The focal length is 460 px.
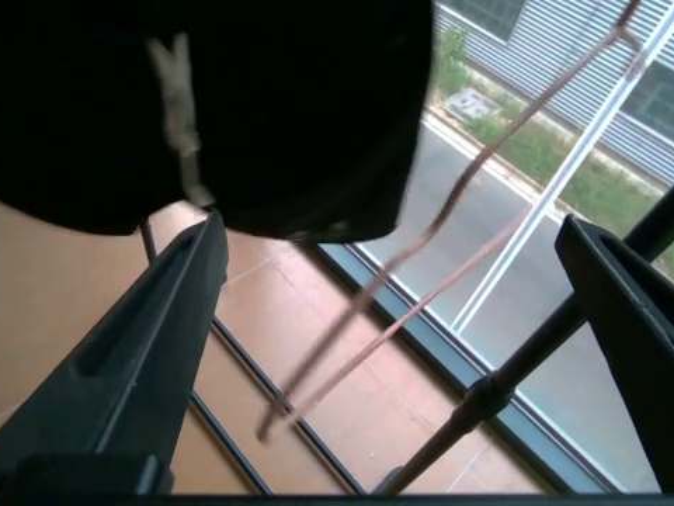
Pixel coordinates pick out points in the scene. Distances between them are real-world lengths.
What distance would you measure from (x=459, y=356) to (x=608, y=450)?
1.488 ft

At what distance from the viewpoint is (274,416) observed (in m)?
1.154

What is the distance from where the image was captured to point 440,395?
119.1 cm

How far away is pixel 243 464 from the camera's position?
109.1cm

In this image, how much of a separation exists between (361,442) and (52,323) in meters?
0.879

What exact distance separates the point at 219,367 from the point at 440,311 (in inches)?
24.83

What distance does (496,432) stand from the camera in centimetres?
117.5

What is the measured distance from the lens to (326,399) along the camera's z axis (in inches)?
46.18

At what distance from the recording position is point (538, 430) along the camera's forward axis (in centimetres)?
118.4

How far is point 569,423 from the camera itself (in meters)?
1.187

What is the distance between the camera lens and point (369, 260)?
1377 millimetres

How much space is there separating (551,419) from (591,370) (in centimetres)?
18.7

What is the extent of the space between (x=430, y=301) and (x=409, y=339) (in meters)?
0.136

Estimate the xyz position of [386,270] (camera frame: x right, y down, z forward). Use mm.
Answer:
(151, 53, 1347)

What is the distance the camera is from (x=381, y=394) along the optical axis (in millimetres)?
1182

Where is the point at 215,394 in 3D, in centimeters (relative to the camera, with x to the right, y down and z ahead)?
(-31.2, 36.6, 117.8)

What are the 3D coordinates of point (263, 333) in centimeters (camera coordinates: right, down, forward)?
(-20.1, 22.3, 125.3)

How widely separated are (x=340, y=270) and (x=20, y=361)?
0.862 m
